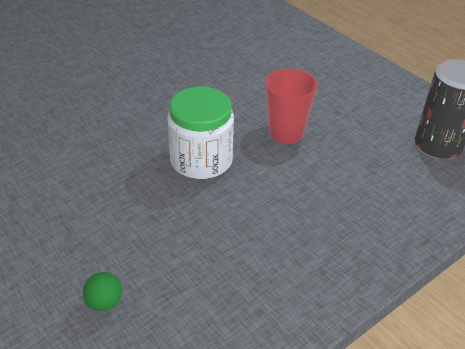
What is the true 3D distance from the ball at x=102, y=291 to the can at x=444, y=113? Approximately 0.47 metres
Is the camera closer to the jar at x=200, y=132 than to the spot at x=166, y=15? Yes
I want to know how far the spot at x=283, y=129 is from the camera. Approximately 0.79 metres
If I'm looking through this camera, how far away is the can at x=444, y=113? Approximately 0.75 metres
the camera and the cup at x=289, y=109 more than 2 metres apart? No
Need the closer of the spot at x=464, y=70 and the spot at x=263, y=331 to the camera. The spot at x=263, y=331
